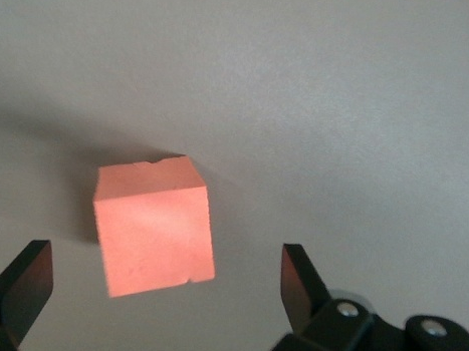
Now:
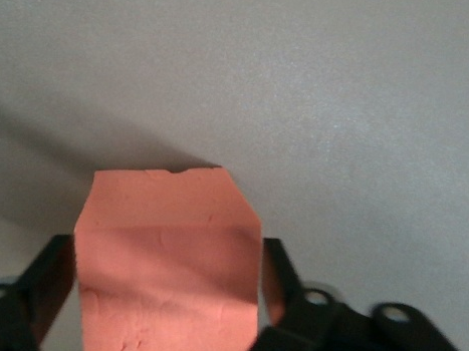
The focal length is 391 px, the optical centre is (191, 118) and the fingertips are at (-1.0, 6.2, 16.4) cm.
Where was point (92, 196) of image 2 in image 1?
[101, 181]
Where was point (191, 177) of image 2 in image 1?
[164, 164]
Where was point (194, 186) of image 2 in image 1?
[165, 169]
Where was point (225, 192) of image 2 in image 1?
[186, 171]
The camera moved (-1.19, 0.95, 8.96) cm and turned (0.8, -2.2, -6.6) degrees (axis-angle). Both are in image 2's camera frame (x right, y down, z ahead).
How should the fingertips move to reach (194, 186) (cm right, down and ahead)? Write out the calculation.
In image 1: (165, 169)
Lens distortion: small
With the camera's turn undone = (165, 169) rotated by (-0.8, 2.2, 6.6) degrees = (174, 172)
Shift in x = 174 − 194 = -20 px
Pixels from centre = 174 − 191 = -17 px
Depth = (focal length × move right − pixels from centre × move ahead) / shift = (391 × (-1.19) − (-17) × 8.96) / (-20) = (-465.29 − (-152.32)) / (-20) = -312.97 / (-20) = 15.6 cm
Right of the camera = (x − centre x) × depth / focal length = (194 − 191) × 15.6 / 391 = 0.1 cm
Down from the camera = (y − centre y) × depth / focal length = (186 − 118) × 15.6 / 391 = 2.7 cm
Offset = (right, down, depth) − fingertips = (0.1, 2.7, 15.6) − (-1.0, 6.2, 16.4) = (1.1, -3.5, -0.8) cm
Between the fingers? no
